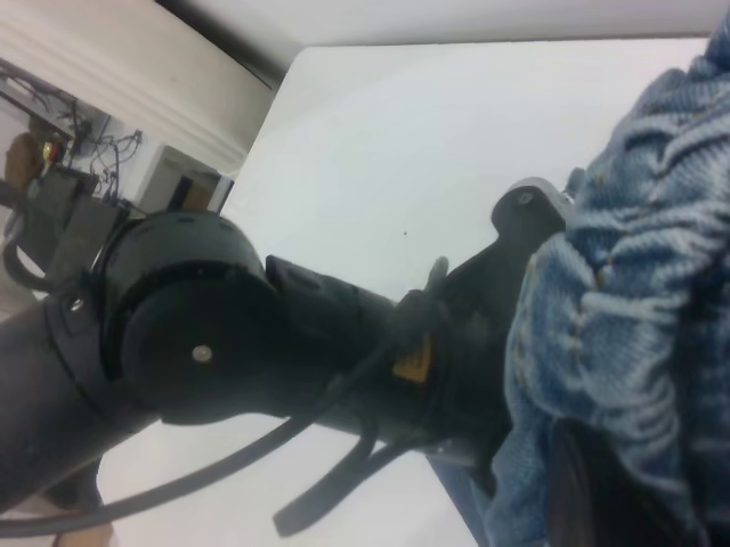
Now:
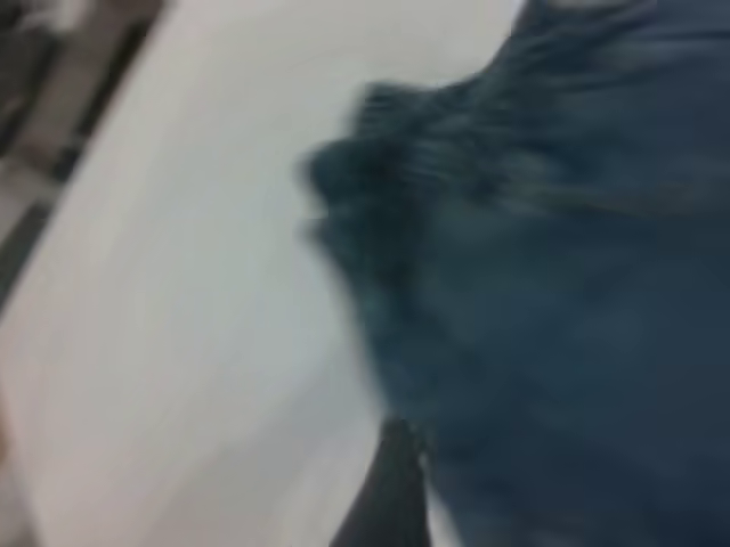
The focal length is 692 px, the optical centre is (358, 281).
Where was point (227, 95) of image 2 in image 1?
[317, 253]
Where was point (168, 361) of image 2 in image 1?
[273, 476]
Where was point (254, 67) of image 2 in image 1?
[339, 231]
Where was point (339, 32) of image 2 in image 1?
[408, 206]
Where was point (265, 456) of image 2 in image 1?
out of view
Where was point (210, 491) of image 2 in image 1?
out of view
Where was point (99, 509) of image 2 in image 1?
out of view
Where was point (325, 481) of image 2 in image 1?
out of view
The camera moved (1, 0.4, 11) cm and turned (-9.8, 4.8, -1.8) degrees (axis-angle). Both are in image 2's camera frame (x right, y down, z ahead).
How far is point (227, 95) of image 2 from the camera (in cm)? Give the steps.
Match in image 1: (317, 253)
Lens distortion: small
Corrected for the turn = (317, 253) rotated by (9.8, -4.8, 1.8) degrees = (260, 129)
Shift in y = 129 - 95 = 34 px
Pixels from centre = 129 - 281 = -152 px
Depth = (focal length * move down - pixels from centre * move ahead) / shift = (692 * 0.4 - (-152) * 11) / 34 = (276.8 - (-1672)) / 34 = 1948.8 / 34 = 57.3 cm
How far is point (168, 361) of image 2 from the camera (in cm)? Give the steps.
Match in image 1: (273, 476)
Lens distortion: small
Corrected for the turn = (273, 476) rotated by (9.8, -4.8, 1.8) degrees = (213, 351)
Shift in x = 213 - 168 = 45 px
Pixels from centre = 213 - 358 = -145 px
Depth = (focal length * move right - pixels from centre * move ahead) / shift = (692 * 1 - (-145) * 11) / 45 = (692 - (-1595)) / 45 = 2287 / 45 = 50.8 cm
